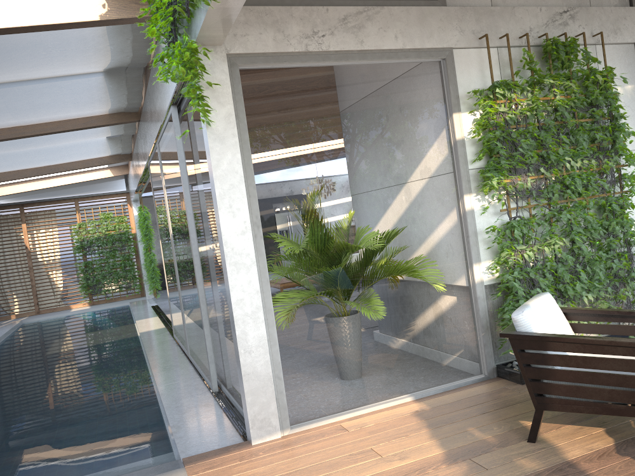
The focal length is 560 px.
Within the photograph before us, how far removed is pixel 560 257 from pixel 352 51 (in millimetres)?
2387

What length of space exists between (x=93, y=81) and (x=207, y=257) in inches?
137

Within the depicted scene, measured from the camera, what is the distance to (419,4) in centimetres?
435

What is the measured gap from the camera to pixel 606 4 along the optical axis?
5034 millimetres

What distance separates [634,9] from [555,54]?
1.20 metres

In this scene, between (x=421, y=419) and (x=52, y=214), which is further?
(x=52, y=214)

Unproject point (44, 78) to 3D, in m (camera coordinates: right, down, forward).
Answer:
(-3.24, -1.90, 6.69)

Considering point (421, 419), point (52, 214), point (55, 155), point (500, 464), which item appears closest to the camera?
point (500, 464)

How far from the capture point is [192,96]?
3.30 meters

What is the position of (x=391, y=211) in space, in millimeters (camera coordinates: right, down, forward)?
(562, -200, 4275)

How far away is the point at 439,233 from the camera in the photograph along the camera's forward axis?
14.5 ft

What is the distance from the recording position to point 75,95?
733cm

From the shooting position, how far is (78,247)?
15.7 metres

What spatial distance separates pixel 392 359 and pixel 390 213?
1.10 metres

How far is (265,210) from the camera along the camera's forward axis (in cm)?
394

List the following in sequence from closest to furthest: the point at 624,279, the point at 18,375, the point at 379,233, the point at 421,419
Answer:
the point at 421,419
the point at 379,233
the point at 624,279
the point at 18,375

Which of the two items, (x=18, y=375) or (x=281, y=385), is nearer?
(x=281, y=385)

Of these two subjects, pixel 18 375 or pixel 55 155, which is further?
pixel 55 155

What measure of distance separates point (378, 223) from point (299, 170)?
73 cm

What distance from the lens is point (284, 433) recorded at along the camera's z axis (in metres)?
3.91

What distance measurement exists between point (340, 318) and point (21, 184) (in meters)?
12.8

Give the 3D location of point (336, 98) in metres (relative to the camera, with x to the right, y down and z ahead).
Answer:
(0.14, -1.03, 4.14)

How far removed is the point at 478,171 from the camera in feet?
14.9
